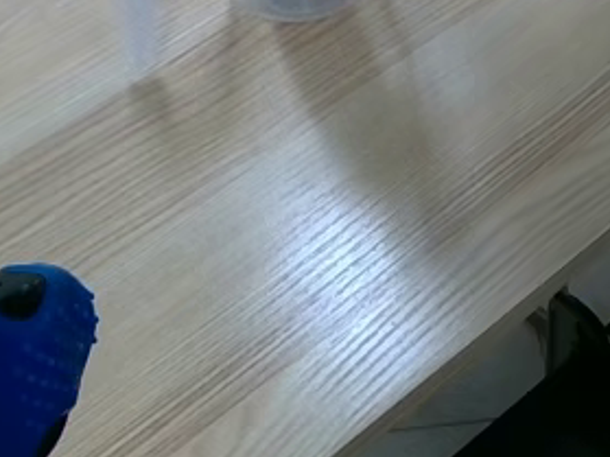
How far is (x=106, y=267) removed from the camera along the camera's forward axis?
34.4cm

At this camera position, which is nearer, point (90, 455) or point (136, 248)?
point (90, 455)

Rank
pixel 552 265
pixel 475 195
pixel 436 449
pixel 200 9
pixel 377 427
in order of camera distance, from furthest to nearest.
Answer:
pixel 436 449
pixel 200 9
pixel 475 195
pixel 552 265
pixel 377 427

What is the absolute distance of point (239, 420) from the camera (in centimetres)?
29.6

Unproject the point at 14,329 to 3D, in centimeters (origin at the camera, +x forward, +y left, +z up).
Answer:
(10.0, 3.3, -1.2)

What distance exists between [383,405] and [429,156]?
111 millimetres

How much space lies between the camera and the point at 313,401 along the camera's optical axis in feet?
0.973

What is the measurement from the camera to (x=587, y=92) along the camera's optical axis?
14.12 inches

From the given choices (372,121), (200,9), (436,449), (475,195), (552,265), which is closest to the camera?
(552,265)

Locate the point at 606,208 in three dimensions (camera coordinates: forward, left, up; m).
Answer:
(0.323, -0.115, 0.007)

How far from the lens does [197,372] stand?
31.0cm

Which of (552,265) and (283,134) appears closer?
(552,265)

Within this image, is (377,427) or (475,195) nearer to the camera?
(377,427)

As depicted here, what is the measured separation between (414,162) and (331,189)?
0.036 metres

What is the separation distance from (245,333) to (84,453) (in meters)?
0.070

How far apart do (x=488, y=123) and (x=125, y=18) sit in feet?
0.540

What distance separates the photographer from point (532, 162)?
0.342 m

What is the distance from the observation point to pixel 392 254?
32.7 centimetres

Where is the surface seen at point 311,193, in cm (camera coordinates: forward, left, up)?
(35.0, -0.3, 1.4)

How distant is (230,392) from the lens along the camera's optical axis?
11.94 inches

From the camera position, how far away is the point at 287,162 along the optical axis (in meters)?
0.361

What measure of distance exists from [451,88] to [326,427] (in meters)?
0.162

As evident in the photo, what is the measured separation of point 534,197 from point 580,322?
0.666 feet
